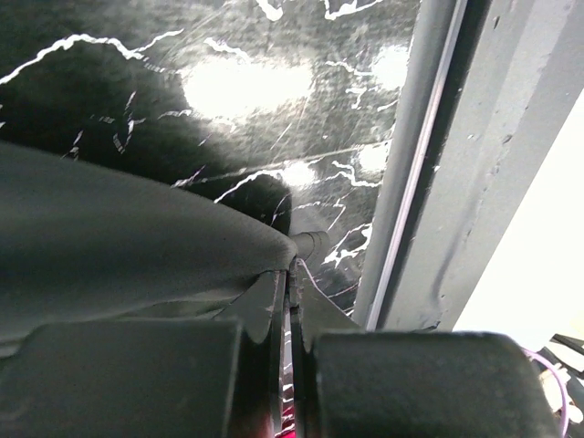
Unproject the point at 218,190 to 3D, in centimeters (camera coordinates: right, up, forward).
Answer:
(-3.5, 1.5, 16.8)

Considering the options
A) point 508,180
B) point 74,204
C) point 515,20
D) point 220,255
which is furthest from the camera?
point 508,180

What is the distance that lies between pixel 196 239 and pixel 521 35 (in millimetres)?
204

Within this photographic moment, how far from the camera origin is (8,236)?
0.426 feet

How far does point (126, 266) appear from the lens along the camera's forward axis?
0.496 ft

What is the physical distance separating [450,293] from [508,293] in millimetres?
144

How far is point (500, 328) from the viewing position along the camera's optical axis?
0.53 metres

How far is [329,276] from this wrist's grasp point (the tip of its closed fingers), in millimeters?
110

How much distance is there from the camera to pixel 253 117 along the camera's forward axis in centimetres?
15.4

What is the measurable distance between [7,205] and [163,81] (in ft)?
0.23

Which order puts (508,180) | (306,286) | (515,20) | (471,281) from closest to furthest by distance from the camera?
(306,286), (515,20), (508,180), (471,281)

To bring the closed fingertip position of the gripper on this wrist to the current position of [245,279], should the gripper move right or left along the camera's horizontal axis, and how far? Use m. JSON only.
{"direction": "left", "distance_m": 0.021}

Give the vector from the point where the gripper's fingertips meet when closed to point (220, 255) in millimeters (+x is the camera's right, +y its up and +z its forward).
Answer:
(-31, 5, 12)

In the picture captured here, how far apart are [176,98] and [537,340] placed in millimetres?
860

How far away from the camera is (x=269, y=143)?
166 millimetres

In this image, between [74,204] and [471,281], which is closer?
[74,204]

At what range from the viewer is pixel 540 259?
16.81 inches

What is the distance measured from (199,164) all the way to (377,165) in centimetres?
10.4

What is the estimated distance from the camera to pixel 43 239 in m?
0.14

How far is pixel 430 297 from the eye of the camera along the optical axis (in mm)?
346

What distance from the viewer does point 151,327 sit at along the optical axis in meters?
0.04

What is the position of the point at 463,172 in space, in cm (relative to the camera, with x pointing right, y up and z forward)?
(11.8, 3.5, 24.6)

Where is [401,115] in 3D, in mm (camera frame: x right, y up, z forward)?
(59, 58, 193)

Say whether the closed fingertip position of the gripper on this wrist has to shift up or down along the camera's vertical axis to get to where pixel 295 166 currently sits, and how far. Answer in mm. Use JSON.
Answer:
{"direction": "up", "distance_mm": 48}

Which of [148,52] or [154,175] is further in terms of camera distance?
[154,175]

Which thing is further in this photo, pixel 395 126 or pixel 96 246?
pixel 395 126

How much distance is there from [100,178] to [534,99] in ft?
0.85
